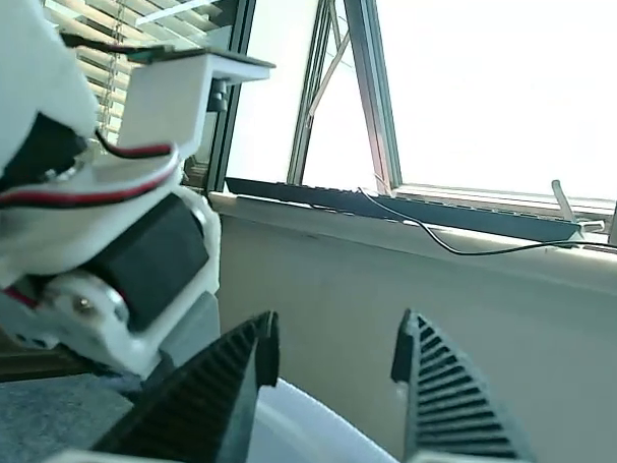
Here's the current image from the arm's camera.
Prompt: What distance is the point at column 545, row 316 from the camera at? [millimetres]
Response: I'd say 397mm.

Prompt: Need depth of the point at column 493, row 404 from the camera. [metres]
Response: About 0.088m.

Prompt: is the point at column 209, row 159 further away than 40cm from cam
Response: yes

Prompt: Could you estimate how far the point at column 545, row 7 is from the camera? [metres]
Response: It's 0.685m away.

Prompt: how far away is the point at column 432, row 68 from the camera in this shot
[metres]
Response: I'd say 0.842m.

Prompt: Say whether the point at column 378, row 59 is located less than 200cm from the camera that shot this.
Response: yes

